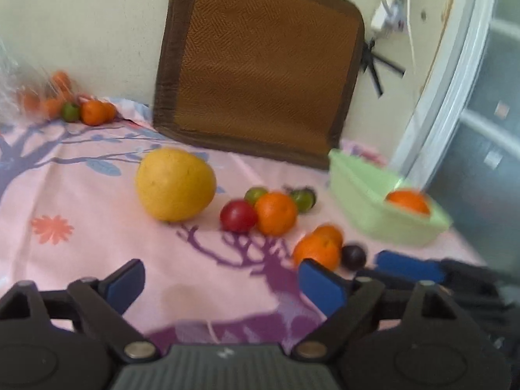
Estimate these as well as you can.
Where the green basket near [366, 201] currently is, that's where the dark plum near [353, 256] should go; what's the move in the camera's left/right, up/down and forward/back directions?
Right 4.6 centimetres, then up 4.9 centimetres, then forward 6.6 centimetres
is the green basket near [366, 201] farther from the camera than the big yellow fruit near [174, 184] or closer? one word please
Farther
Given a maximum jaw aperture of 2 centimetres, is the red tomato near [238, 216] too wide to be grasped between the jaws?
Yes
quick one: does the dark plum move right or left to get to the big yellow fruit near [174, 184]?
Left
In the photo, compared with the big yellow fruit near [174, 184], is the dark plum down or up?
Down
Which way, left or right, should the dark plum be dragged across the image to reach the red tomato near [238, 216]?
Left
